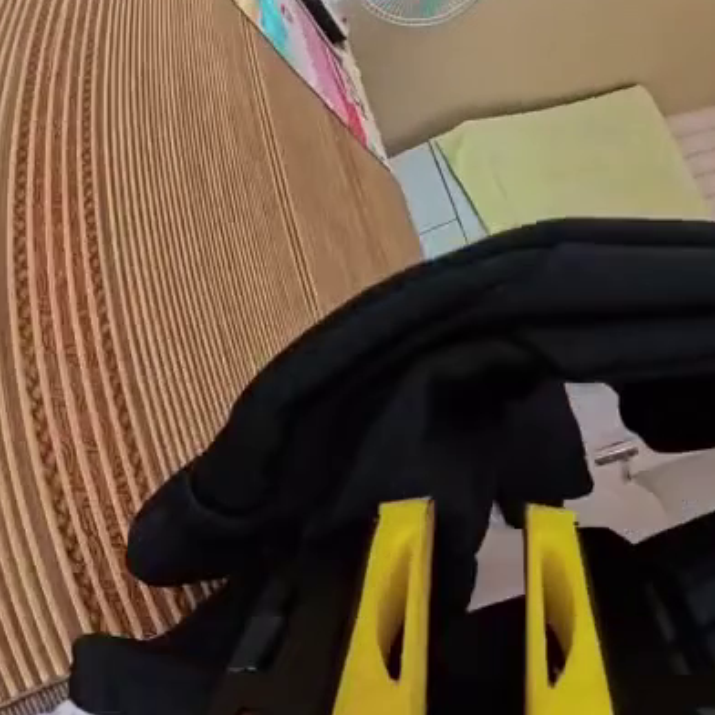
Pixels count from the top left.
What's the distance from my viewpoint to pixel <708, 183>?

109.1 in

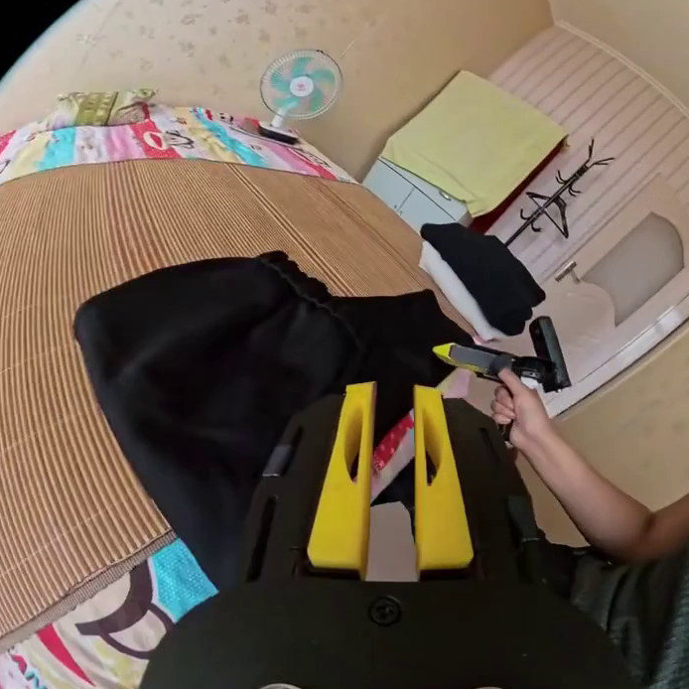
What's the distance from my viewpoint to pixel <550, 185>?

76.3 in

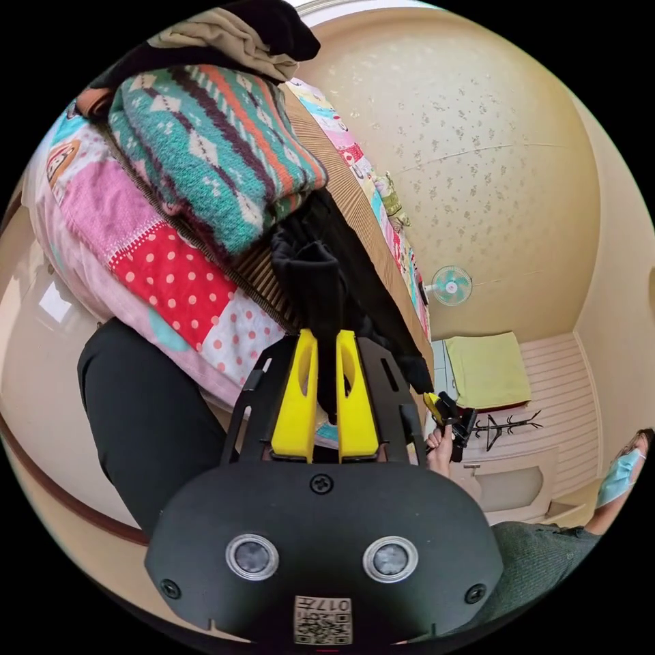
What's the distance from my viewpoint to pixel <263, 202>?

8.2 in

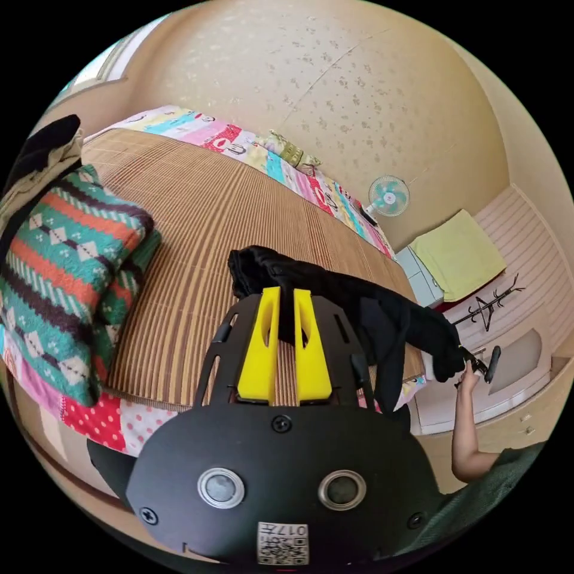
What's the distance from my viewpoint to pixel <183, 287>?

12.6 in

